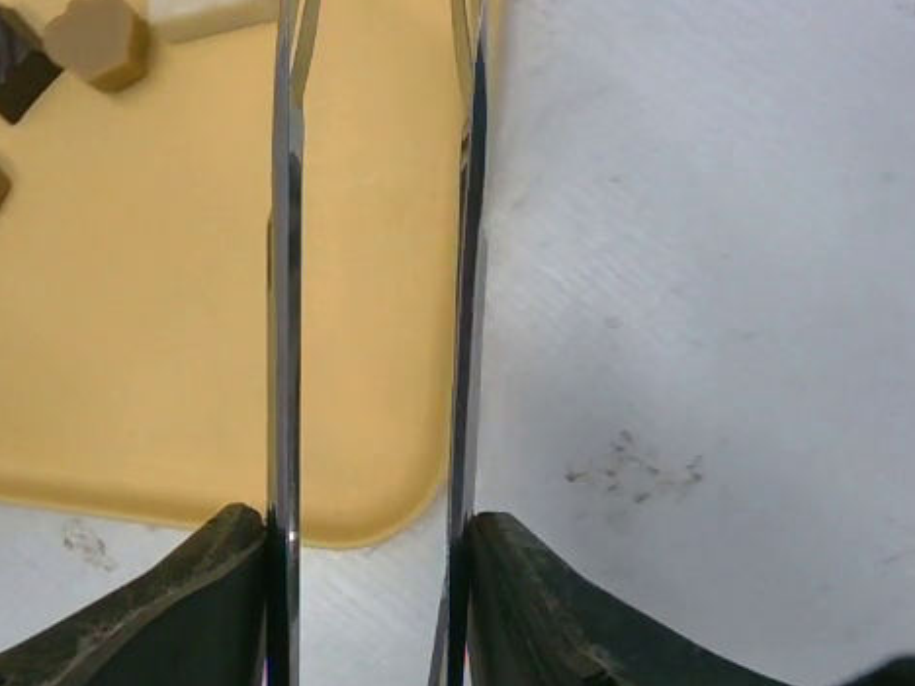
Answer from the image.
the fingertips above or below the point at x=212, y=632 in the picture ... above
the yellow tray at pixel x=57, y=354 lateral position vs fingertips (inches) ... left by 3.9
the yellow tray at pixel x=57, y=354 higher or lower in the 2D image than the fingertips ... higher
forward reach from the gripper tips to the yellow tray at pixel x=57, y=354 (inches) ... 4.2
